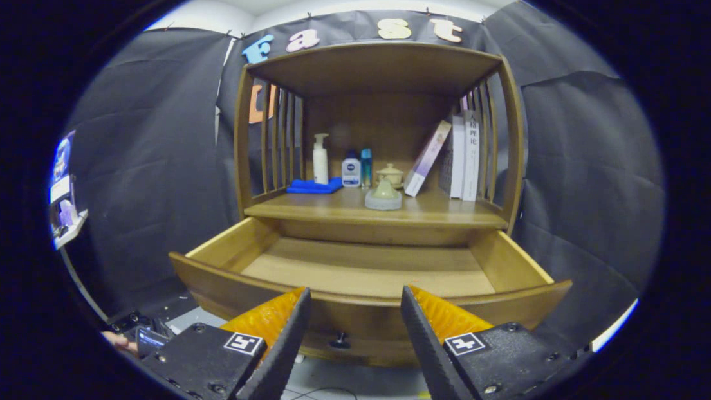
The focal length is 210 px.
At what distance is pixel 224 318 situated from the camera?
228mm

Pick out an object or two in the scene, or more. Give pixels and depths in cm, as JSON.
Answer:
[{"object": "blue cap", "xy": [351, 171], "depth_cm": 65.4}, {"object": "upright books", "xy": [464, 158], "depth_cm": 46.4}, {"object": "knob", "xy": [339, 341], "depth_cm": 16.9}, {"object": "slatted cabinet", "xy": [378, 63], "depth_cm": 36.5}]

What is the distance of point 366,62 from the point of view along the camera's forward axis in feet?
1.18

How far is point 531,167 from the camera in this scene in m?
0.67

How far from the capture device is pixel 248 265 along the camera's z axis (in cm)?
36.8

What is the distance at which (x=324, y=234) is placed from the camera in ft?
1.63

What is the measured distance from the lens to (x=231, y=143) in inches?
40.67

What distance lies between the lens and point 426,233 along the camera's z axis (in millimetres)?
452

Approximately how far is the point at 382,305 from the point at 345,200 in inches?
13.76

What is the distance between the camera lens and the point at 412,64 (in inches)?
13.77

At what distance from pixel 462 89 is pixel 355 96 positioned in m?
0.35

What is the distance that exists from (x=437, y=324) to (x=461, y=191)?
1.569 ft

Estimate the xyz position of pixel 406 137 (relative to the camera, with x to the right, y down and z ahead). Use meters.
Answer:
(0.166, -0.237, 0.639)

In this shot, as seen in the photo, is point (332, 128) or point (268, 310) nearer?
point (268, 310)

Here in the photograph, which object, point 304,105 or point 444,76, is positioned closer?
point 444,76

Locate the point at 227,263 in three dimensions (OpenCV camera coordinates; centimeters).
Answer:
(-23.4, 13.0, 30.7)

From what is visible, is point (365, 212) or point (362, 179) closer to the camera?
point (365, 212)

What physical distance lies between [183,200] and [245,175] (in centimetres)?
78.9
